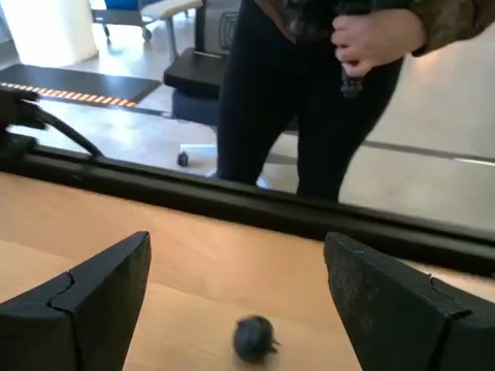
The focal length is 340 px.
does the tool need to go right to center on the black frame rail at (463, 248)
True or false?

true

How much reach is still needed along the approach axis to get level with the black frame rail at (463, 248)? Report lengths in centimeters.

approx. 7.9 centimeters

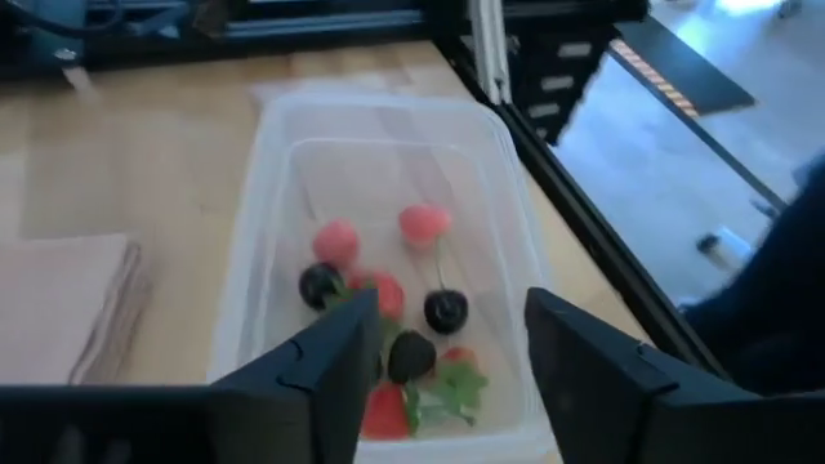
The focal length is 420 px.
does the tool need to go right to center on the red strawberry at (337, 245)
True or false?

false

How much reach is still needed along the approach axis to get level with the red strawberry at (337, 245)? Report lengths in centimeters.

approx. 12.7 centimeters

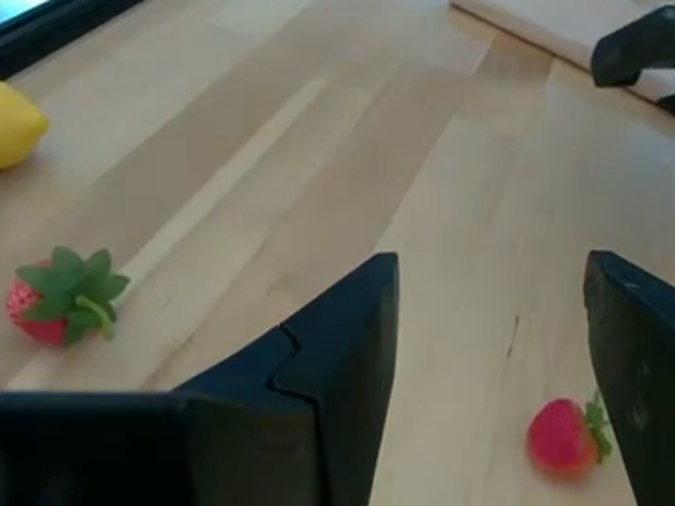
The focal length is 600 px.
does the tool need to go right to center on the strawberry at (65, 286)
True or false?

false

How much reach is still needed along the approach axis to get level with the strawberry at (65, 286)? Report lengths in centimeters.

approx. 9.7 centimeters

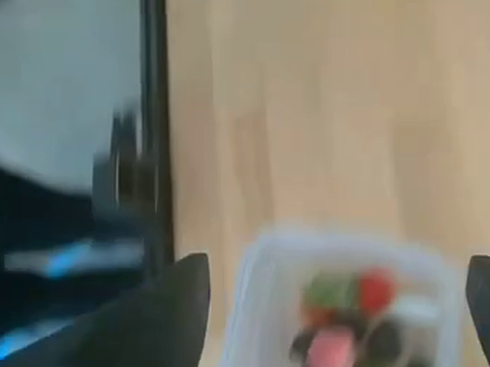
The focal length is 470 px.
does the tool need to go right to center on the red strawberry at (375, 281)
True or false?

true

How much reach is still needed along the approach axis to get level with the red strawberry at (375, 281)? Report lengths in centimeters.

approx. 18.0 centimeters

